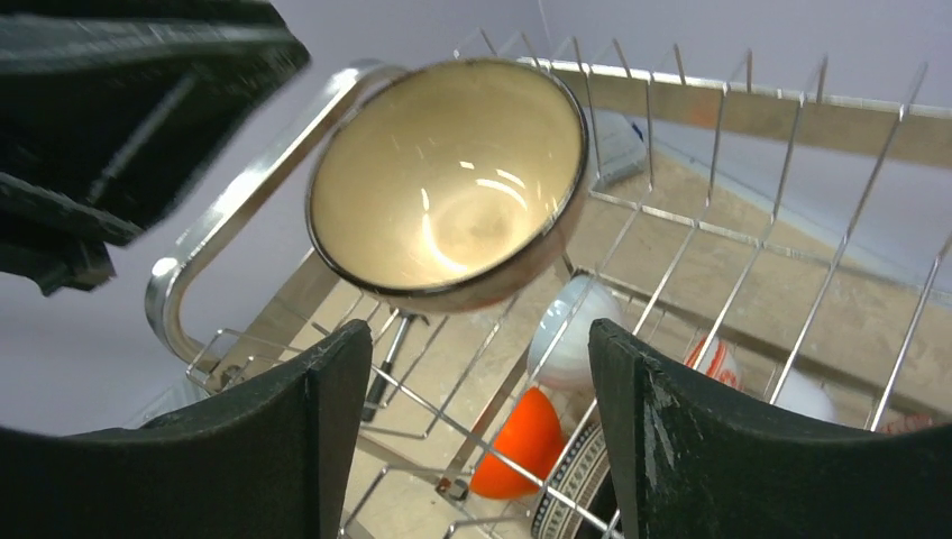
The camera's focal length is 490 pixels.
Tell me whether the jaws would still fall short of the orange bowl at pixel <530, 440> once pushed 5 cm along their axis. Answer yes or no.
yes
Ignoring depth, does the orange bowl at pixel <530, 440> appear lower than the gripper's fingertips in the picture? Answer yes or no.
Yes.
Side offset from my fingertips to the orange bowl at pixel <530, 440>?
0.041 m right.
